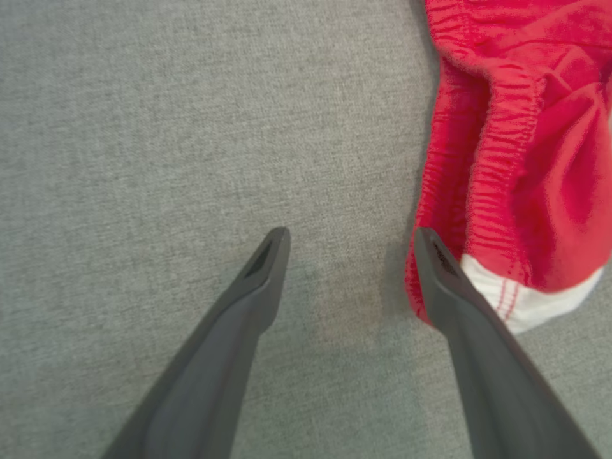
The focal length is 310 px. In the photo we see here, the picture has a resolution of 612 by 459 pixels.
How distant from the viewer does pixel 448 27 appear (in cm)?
12.0

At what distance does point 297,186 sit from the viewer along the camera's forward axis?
0.122 meters

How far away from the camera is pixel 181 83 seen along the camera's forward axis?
0.125 metres

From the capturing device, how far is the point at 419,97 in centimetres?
12.7

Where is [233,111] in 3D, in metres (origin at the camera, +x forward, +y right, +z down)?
(0.124, -0.028, -0.047)

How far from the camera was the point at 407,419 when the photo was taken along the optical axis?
4.73 inches

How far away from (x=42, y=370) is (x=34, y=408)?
0.014 m

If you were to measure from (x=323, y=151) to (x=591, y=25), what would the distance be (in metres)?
0.127

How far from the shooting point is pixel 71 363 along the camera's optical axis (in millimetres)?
116

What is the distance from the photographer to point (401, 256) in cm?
12.2

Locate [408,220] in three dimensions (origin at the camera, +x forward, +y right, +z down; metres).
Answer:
(0.123, 0.042, -0.004)

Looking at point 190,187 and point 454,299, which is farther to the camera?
point 190,187

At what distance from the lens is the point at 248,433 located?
4.60 inches

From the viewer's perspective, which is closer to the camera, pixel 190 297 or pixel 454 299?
pixel 454 299

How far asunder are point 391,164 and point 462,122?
0.033m

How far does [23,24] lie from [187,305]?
0.430ft

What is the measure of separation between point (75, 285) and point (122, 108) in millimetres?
67

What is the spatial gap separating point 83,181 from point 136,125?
2.8 centimetres

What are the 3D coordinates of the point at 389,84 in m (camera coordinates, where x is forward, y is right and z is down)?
(0.128, 0.036, -0.063)

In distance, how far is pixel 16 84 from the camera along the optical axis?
124mm
